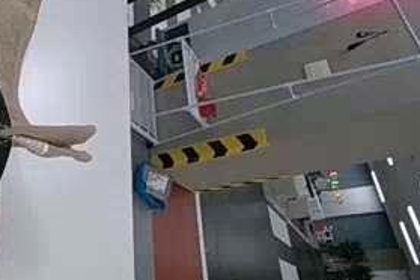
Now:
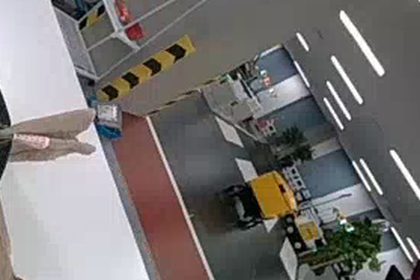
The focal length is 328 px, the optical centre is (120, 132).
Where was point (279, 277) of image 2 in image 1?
out of view
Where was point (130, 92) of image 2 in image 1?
[185, 167]
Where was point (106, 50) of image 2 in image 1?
[174, 120]
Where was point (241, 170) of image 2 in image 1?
[282, 274]
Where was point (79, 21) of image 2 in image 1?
[155, 82]
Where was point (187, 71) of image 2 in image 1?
[253, 163]
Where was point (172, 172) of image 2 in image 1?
[206, 259]
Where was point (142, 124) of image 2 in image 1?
[189, 199]
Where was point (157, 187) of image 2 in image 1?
[185, 273]
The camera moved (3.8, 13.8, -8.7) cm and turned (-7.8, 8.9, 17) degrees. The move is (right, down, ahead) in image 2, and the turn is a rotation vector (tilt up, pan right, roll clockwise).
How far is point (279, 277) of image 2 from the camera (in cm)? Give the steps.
In image 1: out of view, so can't triangulate
Depth ~ 493.6 cm
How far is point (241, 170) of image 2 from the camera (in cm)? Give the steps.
In image 1: (282, 274)
Lens distortion: small
Without the rotation = (282, 274) rotated by (7.8, -8.9, -17) degrees = (243, 177)
Parallax in y = 177 - 170 = 7 px, too small to triangulate
Depth ~ 652.0 cm
